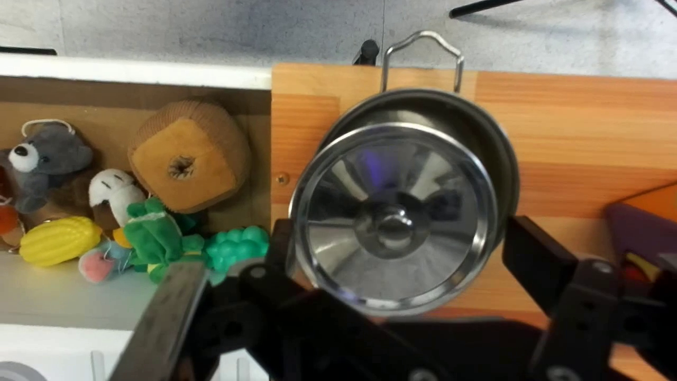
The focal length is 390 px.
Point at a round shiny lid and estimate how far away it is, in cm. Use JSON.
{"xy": [359, 264], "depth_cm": 19.1}
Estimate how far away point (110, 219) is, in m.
0.28
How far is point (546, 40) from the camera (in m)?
0.76
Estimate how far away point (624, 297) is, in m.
0.11
